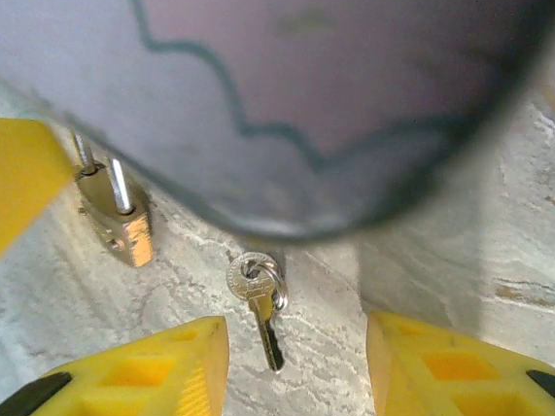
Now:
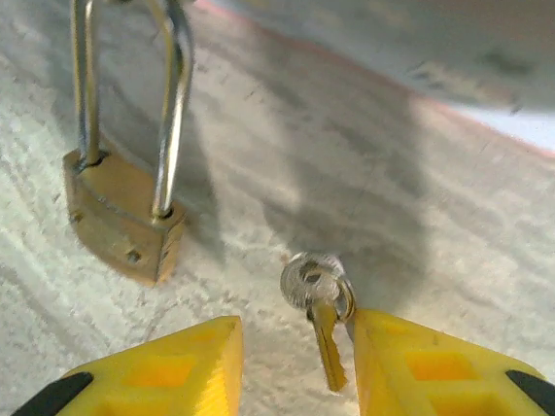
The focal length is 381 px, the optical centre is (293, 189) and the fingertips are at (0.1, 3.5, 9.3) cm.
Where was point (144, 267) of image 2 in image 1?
[122, 253]
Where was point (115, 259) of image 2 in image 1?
[106, 244]
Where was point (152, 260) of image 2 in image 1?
[124, 247]
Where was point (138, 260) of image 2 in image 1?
[117, 246]
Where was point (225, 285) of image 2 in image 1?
[190, 271]
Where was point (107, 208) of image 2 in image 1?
[92, 206]
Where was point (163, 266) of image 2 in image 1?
[135, 253]
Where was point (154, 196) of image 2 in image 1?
[115, 199]
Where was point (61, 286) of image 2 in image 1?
[91, 265]
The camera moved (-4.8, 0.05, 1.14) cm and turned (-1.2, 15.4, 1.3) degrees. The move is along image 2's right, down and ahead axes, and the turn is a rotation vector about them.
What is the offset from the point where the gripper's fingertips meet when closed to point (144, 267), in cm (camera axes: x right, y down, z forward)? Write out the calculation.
Match in image 1: (122, 253)
Lens distortion: small
Without the rotation = (122, 253) rotated by (1.2, -15.4, -1.3) degrees = (-19, 262)
Shift in x = -19 - 144 = -163 px
Pixels from centre = -19 - 293 = -312 px
Depth = (focal length * move right - pixels from centre * move ahead) / shift = (381 * (-4.8) - (-312) * 1.14) / (-163) = (-1828.8 - (-355.68)) / (-163) = -1473.12 / (-163) = 9.0 cm
Right of the camera = (x - centre x) * depth / focal length = (144 - 293) * 9.0 / 381 = -3.5 cm
Down from the camera = (y - centre y) * depth / focal length = (267 - 189) * 9.0 / 381 = 1.8 cm
Offset = (right, down, depth) - fingertips = (-3.5, 1.8, 9.0) - (0.1, 3.5, 9.3) = (-3.6, -1.7, -0.3) cm
Between the fingers? maybe
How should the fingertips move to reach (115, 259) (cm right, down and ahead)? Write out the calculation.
Match in image 1: (106, 244)
Lens distortion: small
Without the rotation = (106, 244) rotated by (1.2, -15.4, -1.3) degrees = (-42, 252)
Shift in x = -42 - 115 = -157 px
Pixels from centre = -42 - 293 = -335 px
Depth = (focal length * move right - pixels from centre * move ahead) / shift = (381 * (-4.8) - (-335) * 1.14) / (-157) = (-1828.8 - (-381.9)) / (-157) = -1446.9 / (-157) = 9.2 cm
Right of the camera = (x - centre x) * depth / focal length = (115 - 293) * 9.2 / 381 = -4.3 cm
Down from the camera = (y - centre y) * depth / focal length = (259 - 189) * 9.2 / 381 = 1.7 cm
Offset = (right, down, depth) - fingertips = (-4.3, 1.7, 9.2) - (0.1, 3.5, 9.3) = (-4.4, -1.8, -0.1) cm
Between the fingers? maybe
